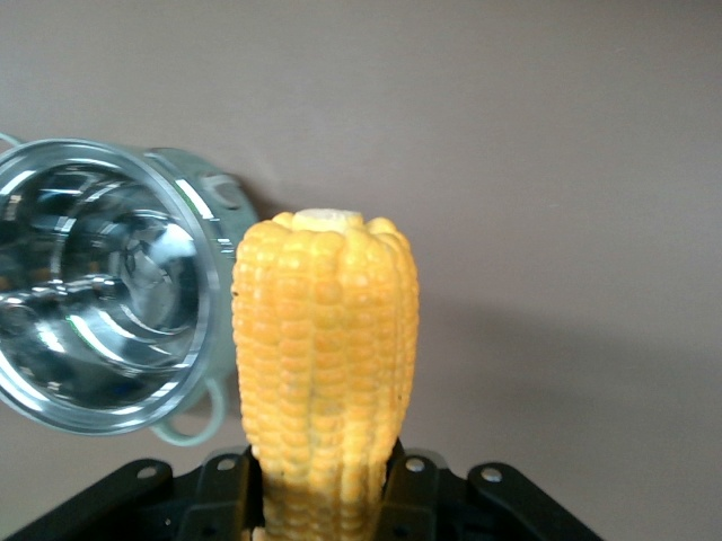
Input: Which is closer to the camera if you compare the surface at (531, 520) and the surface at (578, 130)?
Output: Closer: the surface at (531, 520)
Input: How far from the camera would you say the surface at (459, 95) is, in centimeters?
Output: Estimated at 41.0 centimeters.
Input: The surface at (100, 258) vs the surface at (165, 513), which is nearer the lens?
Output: It's the surface at (165, 513).
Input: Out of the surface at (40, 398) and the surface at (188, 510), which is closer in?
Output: That would be the surface at (188, 510).
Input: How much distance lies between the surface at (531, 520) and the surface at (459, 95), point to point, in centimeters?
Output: 38.9 centimeters or so.
